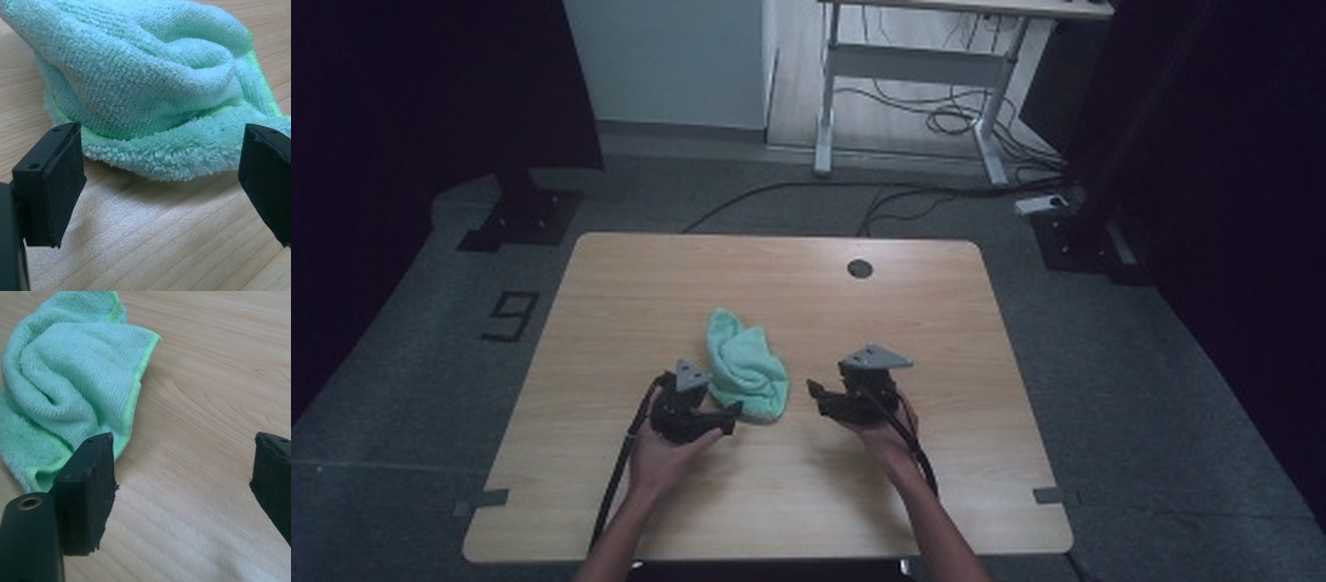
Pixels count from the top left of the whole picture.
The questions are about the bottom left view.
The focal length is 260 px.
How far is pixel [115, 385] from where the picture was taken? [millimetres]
174 millimetres
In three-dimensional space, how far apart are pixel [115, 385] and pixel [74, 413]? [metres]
0.03 metres
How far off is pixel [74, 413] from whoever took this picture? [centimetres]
17 centimetres
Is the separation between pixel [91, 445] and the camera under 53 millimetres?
No
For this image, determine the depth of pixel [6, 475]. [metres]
0.19 metres
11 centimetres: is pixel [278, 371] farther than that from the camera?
Yes
